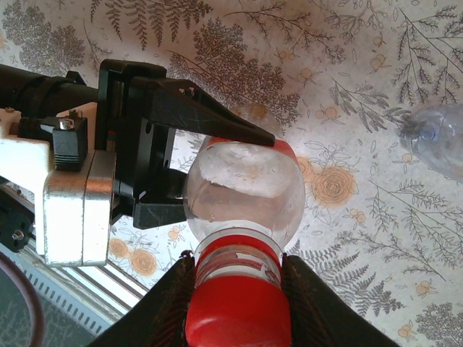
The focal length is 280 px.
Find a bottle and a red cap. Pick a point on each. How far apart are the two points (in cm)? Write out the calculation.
Bottle: pixel (244, 195), depth: about 13.5 cm
Red cap: pixel (235, 311), depth: about 7.4 cm
Offset in the image plane: about 2.7 cm
Depth offset = 13.5 - 7.4 = 6.1 cm
Total distance = sqrt(offset in the image plane^2 + depth offset^2) = sqrt(2.7^2 + 6.1^2) = 6.7 cm
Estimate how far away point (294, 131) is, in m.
0.301
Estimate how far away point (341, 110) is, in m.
0.286
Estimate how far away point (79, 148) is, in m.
0.116
